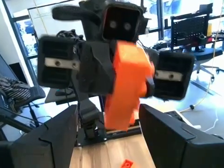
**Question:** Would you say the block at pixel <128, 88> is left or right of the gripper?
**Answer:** Should be right.

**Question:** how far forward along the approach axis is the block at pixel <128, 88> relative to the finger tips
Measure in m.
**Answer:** 0.006 metres from the fingertips.

